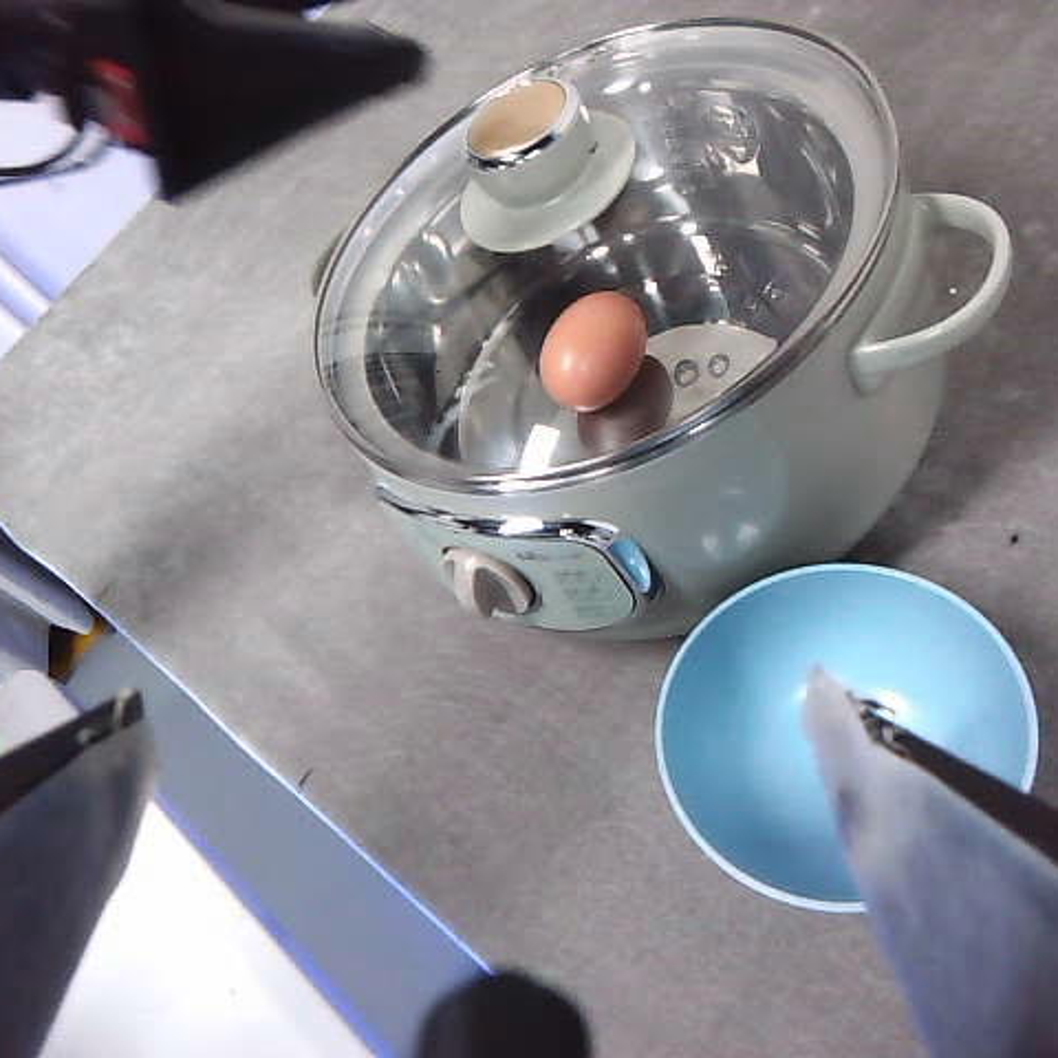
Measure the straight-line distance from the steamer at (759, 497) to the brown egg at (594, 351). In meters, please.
Looks like 0.116 meters.
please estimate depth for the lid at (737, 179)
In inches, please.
The depth is 16.7 inches.
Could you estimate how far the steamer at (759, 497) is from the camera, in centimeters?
About 34.6 centimeters from the camera.
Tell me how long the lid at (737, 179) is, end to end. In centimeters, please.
My estimate is 23.4 centimeters.
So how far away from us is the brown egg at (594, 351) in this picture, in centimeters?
Depth: 42.9 centimeters.
